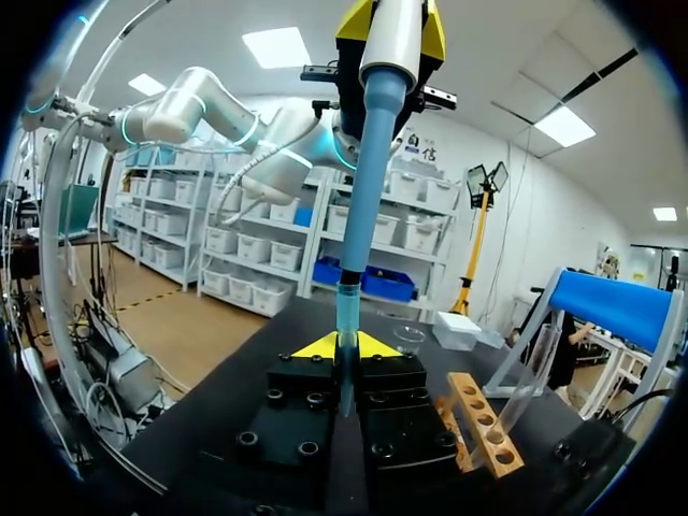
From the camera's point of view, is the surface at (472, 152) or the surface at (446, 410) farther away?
surface at (472, 152)
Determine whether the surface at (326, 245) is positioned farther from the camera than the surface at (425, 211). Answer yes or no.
yes
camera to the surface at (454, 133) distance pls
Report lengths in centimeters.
221
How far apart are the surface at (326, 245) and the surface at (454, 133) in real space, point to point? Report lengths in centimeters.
200
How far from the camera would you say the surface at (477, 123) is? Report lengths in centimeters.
207
